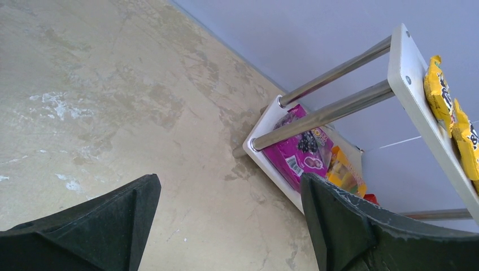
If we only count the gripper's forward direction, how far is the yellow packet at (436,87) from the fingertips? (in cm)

Roughly 18.2 centimeters

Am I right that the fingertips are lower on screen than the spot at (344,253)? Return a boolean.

False

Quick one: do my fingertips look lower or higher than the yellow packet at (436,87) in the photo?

Lower

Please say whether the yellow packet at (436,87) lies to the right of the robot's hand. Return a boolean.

True

